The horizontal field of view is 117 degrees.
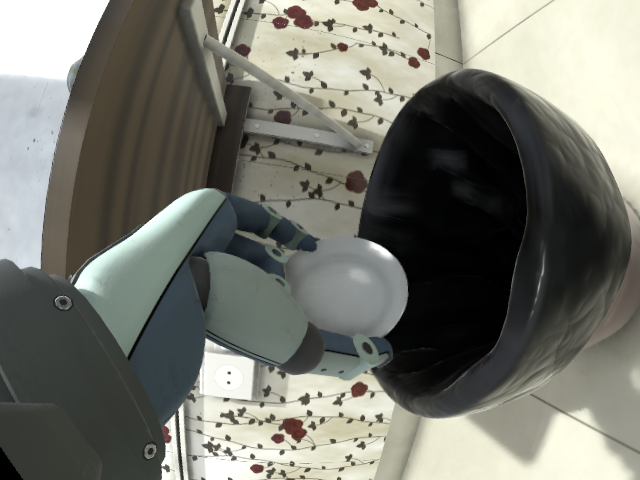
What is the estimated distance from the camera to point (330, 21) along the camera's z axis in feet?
1.665

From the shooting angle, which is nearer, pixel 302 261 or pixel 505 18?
pixel 302 261

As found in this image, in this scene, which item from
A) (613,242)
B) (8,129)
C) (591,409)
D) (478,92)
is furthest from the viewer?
(8,129)

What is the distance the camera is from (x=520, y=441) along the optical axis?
1.017ft

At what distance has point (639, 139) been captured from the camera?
20.2cm

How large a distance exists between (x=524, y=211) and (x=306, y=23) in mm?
501

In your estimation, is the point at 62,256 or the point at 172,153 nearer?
the point at 62,256

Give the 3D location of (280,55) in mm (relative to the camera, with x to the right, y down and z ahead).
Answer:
(-71, -332, 492)

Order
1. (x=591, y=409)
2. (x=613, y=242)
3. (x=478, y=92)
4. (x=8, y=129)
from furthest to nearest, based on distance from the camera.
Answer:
(x=8, y=129)
(x=591, y=409)
(x=478, y=92)
(x=613, y=242)

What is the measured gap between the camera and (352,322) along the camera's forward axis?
0.474 ft

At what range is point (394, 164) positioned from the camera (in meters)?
0.315

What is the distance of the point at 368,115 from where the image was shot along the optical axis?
52.6cm

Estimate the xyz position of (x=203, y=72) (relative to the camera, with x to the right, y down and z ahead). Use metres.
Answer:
(-0.122, -0.176, 0.280)

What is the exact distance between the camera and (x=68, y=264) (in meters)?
0.116

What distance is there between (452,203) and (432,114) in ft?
0.417

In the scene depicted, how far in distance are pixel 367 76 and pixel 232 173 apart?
1.010 feet

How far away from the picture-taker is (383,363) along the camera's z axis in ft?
0.411

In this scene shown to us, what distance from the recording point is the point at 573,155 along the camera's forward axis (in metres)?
0.113

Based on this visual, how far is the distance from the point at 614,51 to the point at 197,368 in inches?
19.75

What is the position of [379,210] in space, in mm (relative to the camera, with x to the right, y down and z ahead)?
(66, -32, 339)

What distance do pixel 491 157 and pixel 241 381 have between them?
0.485 meters

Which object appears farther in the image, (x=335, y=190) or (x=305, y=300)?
(x=335, y=190)

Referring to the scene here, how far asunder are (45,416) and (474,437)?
570 mm
